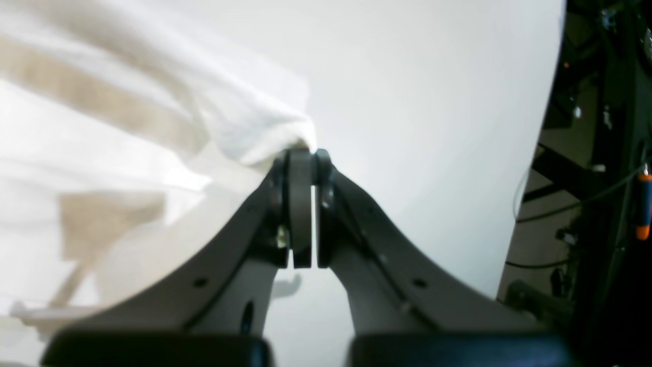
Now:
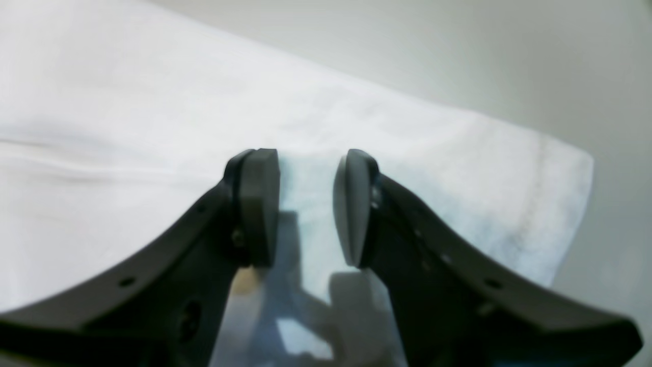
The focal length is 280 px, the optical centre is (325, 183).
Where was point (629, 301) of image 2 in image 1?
hidden
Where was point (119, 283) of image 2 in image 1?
on the gripper
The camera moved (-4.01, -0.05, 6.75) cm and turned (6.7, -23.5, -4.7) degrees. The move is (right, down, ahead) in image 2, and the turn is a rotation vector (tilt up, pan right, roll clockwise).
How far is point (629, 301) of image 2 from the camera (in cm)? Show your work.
Same point in image 1: hidden, so can't triangulate
Estimated depth ≈ 13.2 cm
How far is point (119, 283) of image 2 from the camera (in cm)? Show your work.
Same point in image 1: it moves with the camera, so can't triangulate
Estimated depth ≈ 5.4 cm
